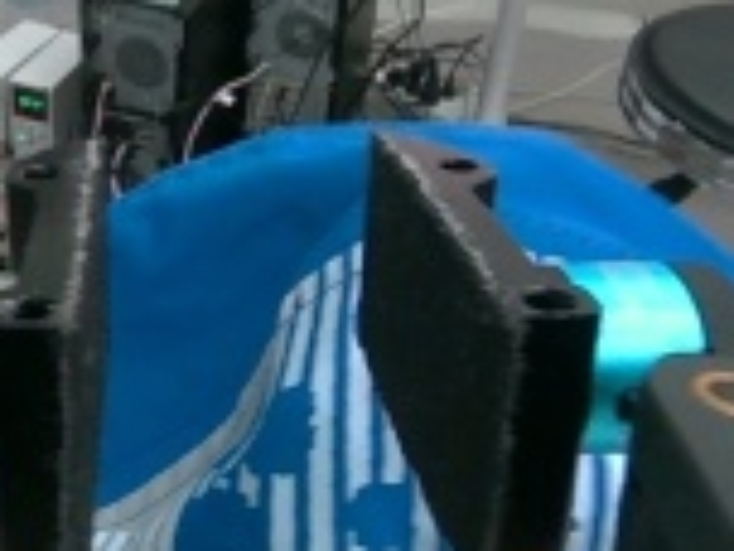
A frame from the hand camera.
- how far away is the point at (577, 45) from the camera in this shot
Roughly is fine.
- 2.3 m
- Does the gap between the lens and the point at (639, 152) exceed 3.3 m?
- no
- distance the point at (577, 45) and the point at (239, 128)
Roughly is fine.
- 0.9 m
- How far is the point at (239, 128) from me, looking through this camera? Roughly is fine.
- 1.7 m
- In this image, is the point at (509, 350) over 0.2 m away from the camera?
- no
- depth of the point at (485, 113)
Roughly is fine.
- 1.8 m
- Camera distance of the point at (465, 505)? Roughly is fine.
- 0.1 m
- Would you say the point at (557, 384) sits under 0.2 m away from the camera?
- yes
